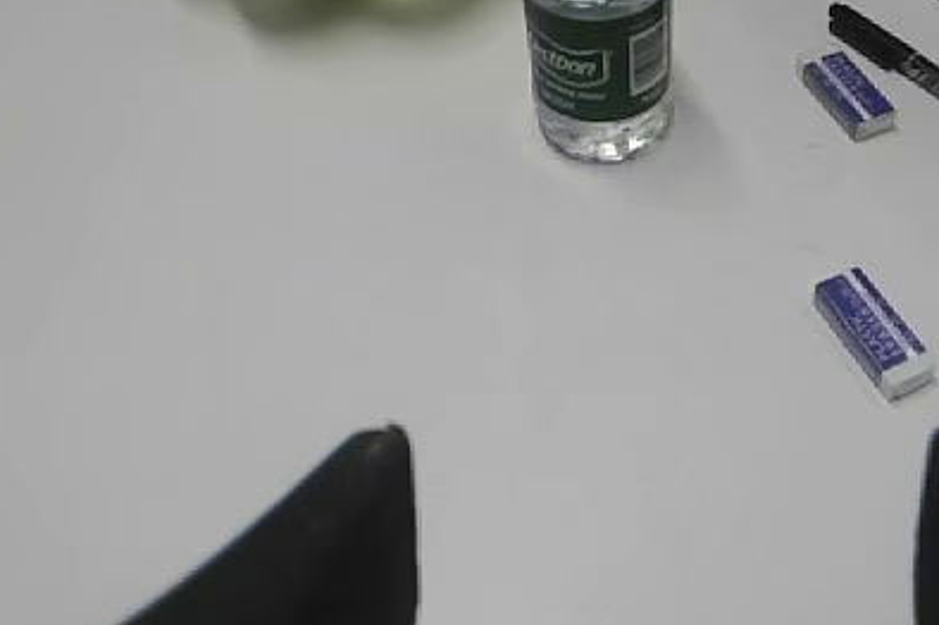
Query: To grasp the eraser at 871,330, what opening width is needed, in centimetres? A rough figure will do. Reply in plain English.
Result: Side to side, the width of the eraser at 871,330 is about 2 cm.
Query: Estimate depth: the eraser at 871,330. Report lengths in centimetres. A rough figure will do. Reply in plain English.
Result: The range from the camera to the eraser at 871,330 is 42 cm.
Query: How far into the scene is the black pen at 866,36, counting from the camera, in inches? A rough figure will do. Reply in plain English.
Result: The camera is separated from the black pen at 866,36 by 21 in.
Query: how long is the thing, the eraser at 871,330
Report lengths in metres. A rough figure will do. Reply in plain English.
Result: The true length of the eraser at 871,330, not its pixel size, is 0.05 m.
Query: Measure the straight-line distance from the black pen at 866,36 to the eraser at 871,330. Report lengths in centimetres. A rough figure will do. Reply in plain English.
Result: The segment joining the black pen at 866,36 and the eraser at 871,330 has a length of 17 cm.
